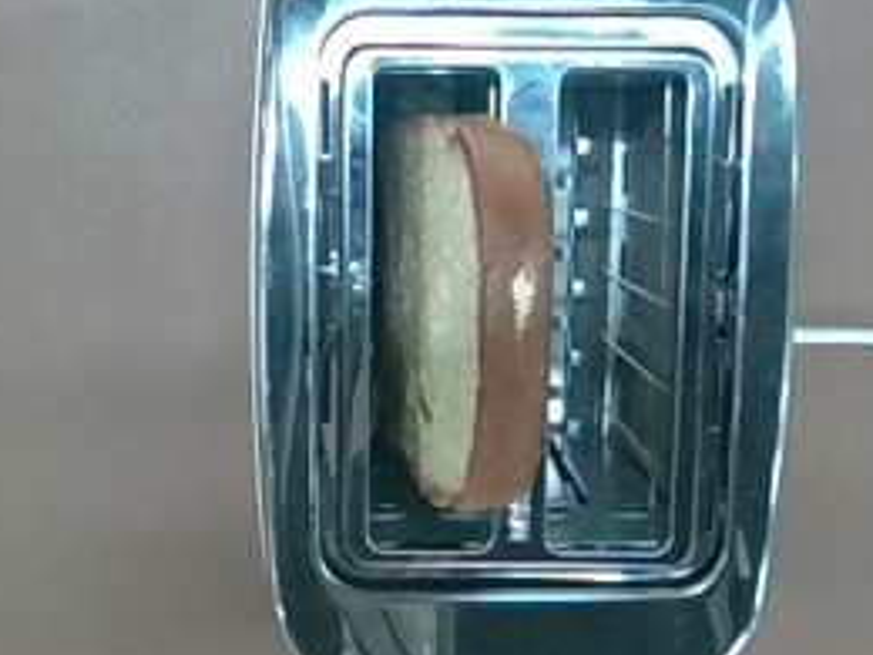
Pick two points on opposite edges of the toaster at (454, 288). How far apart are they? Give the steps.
Actual size ≈ 15.3 cm
Endpoints: (255, 279), (788, 305)
Size in the image = √((788 − 255)² + (305 − 279)²) = 534 px
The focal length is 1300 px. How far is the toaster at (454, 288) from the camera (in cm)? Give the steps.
Distance from the camera = focal length × actual size ÷ size in the image = 1300 × 15.3 ÷ 534 = 37.2 cm
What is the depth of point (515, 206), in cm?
31.7
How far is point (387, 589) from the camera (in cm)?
37.9
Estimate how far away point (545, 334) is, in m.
0.319
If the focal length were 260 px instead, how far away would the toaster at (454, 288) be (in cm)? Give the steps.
Distance from the camera = focal length × actual size ÷ size in the image = 260 × 15.3 ÷ 534 = 7.4 cm
